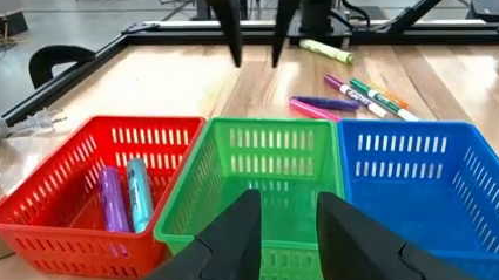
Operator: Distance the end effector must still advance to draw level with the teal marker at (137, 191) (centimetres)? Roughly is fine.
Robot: approximately 18 centimetres
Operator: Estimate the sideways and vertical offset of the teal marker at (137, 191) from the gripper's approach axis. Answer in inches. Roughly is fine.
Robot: left 4 inches, down 3 inches
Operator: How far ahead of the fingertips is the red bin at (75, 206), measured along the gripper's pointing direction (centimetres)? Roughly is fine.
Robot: approximately 19 centimetres
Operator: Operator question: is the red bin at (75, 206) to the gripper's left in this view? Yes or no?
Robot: yes
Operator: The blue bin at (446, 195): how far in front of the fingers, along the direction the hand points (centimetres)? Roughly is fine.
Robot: approximately 20 centimetres
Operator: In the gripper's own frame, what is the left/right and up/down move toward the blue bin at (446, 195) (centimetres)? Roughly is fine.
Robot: right 15 centimetres, down 10 centimetres
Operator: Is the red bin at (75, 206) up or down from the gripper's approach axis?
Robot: down
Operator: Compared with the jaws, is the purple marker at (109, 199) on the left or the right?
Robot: left
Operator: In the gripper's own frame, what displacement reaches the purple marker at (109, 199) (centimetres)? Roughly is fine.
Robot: left 13 centimetres, down 9 centimetres, forward 18 centimetres
